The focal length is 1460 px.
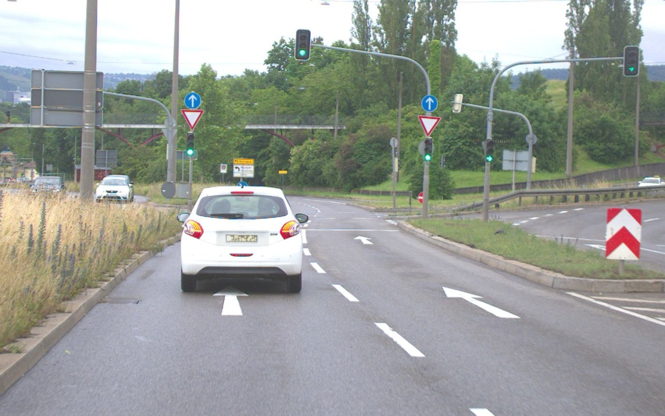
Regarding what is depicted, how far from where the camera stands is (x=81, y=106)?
40.8m

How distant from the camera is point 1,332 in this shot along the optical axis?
34.1ft

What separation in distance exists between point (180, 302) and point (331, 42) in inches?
1325

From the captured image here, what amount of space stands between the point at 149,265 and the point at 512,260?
6.56 meters

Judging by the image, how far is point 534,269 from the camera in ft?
79.9

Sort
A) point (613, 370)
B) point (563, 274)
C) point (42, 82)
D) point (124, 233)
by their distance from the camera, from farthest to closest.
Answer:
point (42, 82), point (124, 233), point (563, 274), point (613, 370)

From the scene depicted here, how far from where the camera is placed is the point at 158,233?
1167 inches

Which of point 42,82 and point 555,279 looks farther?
point 42,82

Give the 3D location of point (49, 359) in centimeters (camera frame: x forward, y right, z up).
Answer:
(1211, -236, -125)

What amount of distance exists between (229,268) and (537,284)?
5.40m

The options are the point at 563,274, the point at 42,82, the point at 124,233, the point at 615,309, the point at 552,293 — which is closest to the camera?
the point at 615,309

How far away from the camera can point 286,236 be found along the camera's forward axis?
1912 cm

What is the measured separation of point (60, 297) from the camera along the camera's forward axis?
14.7 meters

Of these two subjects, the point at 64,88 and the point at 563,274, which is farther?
the point at 64,88

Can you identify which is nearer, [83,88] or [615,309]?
[615,309]

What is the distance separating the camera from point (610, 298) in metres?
19.5

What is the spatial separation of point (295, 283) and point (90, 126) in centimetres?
2029

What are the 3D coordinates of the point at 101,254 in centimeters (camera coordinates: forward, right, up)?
(2037, -323, -65)

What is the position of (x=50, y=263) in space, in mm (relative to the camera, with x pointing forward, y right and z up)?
(16360, -3170, -622)

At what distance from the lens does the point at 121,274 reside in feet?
67.6

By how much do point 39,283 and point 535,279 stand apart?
10654mm

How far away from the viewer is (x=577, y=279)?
21.4 meters

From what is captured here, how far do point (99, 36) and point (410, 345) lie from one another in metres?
28.2
